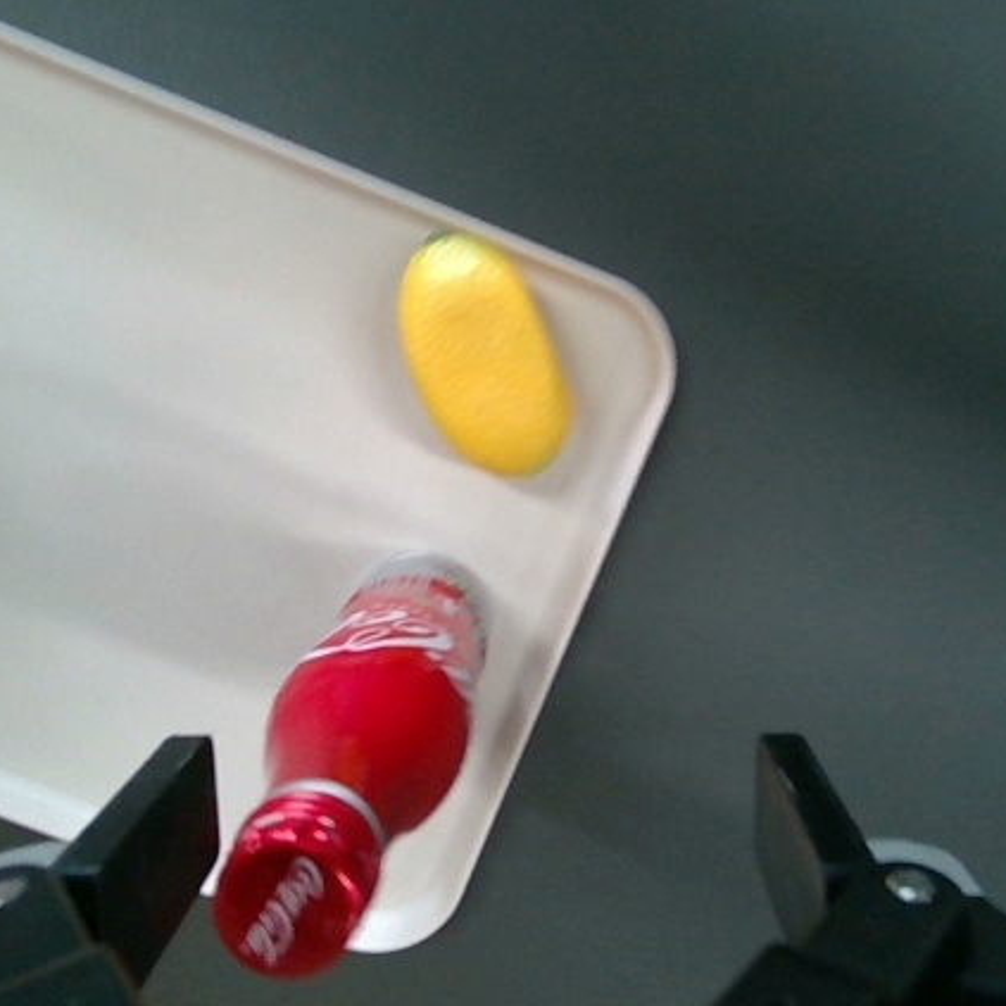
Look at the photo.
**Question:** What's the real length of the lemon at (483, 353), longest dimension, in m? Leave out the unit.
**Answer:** 0.085

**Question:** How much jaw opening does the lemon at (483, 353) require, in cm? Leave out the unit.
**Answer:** 4.6

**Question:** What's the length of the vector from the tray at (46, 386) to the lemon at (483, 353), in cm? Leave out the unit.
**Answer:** 17.1

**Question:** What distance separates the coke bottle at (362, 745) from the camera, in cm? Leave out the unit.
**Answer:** 20.8

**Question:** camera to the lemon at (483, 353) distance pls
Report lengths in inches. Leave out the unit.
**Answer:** 11.5

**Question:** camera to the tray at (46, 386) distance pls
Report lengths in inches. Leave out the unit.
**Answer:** 13.3

